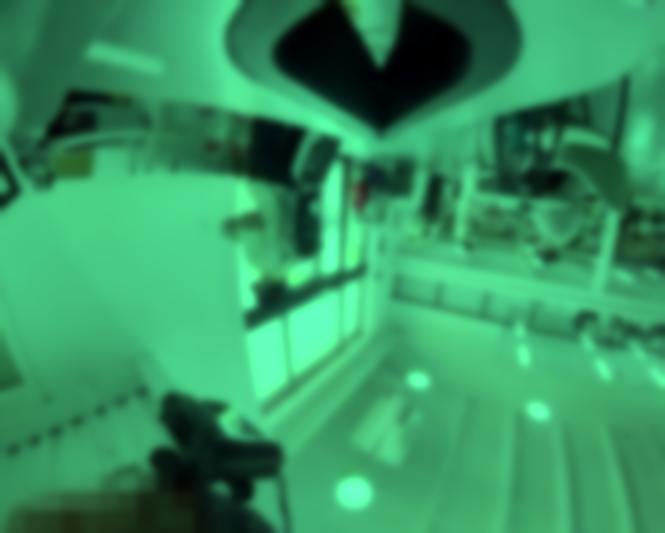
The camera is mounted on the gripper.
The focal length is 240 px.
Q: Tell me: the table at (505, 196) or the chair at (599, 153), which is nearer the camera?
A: The chair
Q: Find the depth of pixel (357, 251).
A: 5.91 m
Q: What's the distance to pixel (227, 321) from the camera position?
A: 2.98 m
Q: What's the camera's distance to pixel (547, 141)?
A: 0.83 m
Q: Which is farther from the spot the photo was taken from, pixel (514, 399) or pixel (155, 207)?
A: Pixel (514, 399)
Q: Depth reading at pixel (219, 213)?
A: 2.63 m
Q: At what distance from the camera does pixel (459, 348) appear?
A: 6.17 m
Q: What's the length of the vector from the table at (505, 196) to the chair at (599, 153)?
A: 0.81 m
